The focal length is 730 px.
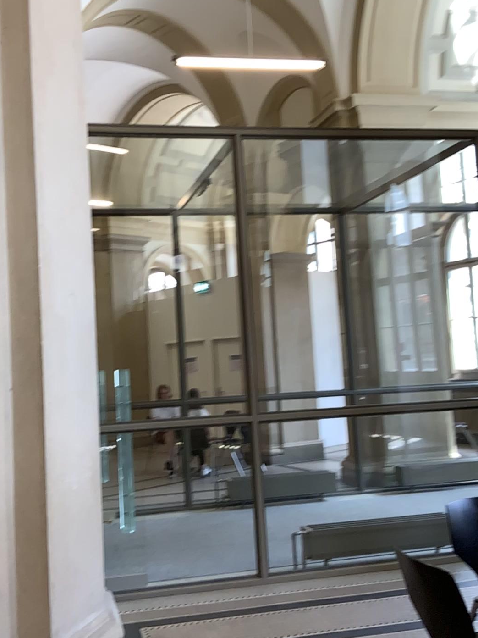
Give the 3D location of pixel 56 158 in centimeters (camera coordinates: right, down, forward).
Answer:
(-94, -83, 373)

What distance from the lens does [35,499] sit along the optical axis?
11.3 ft

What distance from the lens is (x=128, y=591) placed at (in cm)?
479

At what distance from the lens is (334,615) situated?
4330mm

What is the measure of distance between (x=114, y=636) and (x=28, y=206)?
2226 millimetres

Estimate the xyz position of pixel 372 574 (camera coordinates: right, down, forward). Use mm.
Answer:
(893, 1712, 5012)

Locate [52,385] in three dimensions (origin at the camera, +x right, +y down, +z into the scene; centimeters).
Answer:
(-92, 33, 358)

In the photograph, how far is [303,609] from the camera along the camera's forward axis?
4448 mm

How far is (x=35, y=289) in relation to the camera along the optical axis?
3568mm

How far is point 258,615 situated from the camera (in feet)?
14.3

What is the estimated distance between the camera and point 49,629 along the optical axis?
3.34 m

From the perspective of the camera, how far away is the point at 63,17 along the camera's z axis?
12.6 feet

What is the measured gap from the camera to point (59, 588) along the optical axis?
3.42 metres
